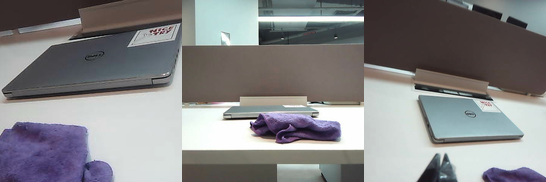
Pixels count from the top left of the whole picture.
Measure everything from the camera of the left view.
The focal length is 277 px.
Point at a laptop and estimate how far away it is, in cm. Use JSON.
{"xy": [96, 63], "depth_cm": 52.3}
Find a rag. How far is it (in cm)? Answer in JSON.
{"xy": [38, 170], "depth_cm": 28.3}
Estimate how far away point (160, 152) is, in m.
0.31
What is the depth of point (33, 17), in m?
0.90
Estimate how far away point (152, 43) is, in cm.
53.4
